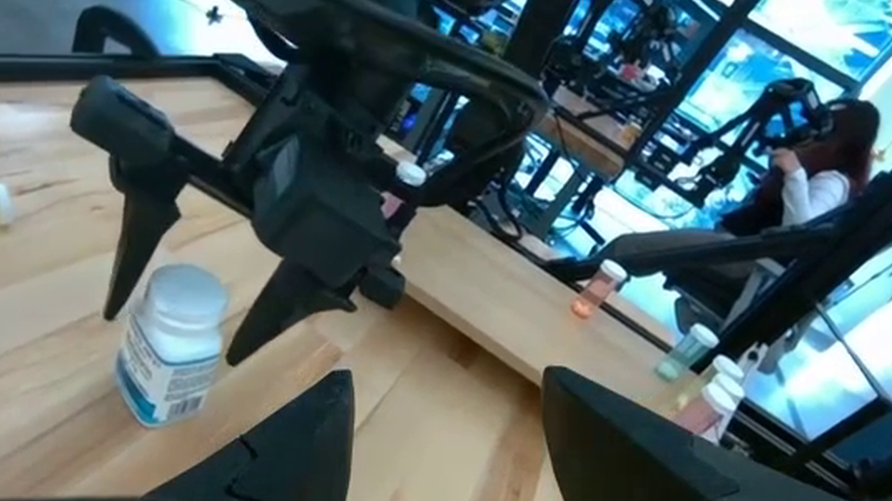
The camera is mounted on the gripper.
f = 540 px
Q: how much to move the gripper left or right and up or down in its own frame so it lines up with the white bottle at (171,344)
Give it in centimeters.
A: 12 cm left; 6 cm down
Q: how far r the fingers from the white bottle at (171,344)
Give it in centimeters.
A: 20 cm
